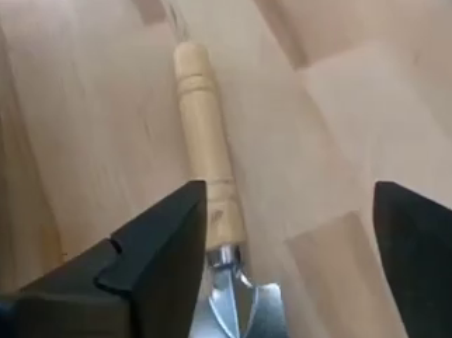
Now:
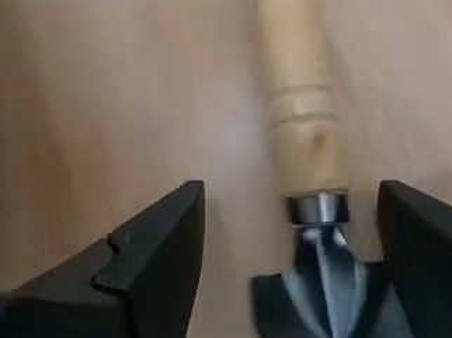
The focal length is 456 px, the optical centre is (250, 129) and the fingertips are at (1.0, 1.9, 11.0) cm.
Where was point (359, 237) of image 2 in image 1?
[255, 274]
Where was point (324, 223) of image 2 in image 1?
[228, 264]
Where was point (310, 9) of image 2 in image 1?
[219, 133]
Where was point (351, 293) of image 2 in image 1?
[250, 307]
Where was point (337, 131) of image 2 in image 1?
[235, 207]
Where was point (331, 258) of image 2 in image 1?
[236, 286]
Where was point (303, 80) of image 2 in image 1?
[212, 177]
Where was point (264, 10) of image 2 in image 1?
[188, 135]
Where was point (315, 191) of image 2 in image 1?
[218, 245]
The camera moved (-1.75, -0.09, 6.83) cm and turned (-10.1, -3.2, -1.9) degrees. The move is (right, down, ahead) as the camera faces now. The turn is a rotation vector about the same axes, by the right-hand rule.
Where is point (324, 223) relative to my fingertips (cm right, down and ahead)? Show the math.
Match in image 1: (228, 264)
Lens distortion: small
Without the rotation = (228, 264) rotated by (10.1, 3.2, 1.9) degrees = (251, 180)
Shift in x = 251 - 324 = -73 px
Pixels from centre = 251 - 250 = 1 px
Depth = (focal length · move right - pixels from centre · move ahead) / shift = (456 · (-1.75) - 1 · 6.83) / (-73) = (-798 - 6.83) / (-73) = -804.83 / (-73) = 11.0 cm
Right of the camera = (x - centre x) · depth / focal length = (324 - 250) · 11.0 / 456 = 1.8 cm
Down from the camera = (y - centre y) · depth / focal length = (223 - 129) · 11.0 / 456 = 2.3 cm
From the fingertips = (right, down, depth) - fingertips = (1.8, 2.3, 11.0) - (1.0, 1.9, 11.0) = (0.8, 0.4, 0.0) cm
Between the fingers? yes
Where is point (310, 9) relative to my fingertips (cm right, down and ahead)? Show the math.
Match in image 1: (219, 133)
Lens distortion: small
Without the rotation = (219, 133) rotated by (10.1, 3.2, 1.9) degrees = (246, 51)
Shift in x = 246 - 310 = -64 px
Pixels from centre = 246 - 250 = -4 px
Depth = (focal length · move right - pixels from centre · move ahead) / shift = (456 · (-1.75) - (-4) · 6.83) / (-64) = (-798 - (-27.32)) / (-64) = -770.68 / (-64) = 12.0 cm
Right of the camera = (x - centre x) · depth / focal length = (310 - 250) · 12.0 / 456 = 1.6 cm
Down from the camera = (y - centre y) · depth / focal length = (9 - 129) · 12.0 / 456 = -3.2 cm
From the fingertips = (right, down, depth) - fingertips = (1.6, -3.2, 12.0) - (1.0, 1.9, 11.0) = (0.6, -5.1, 1.0) cm
Between the fingers? no
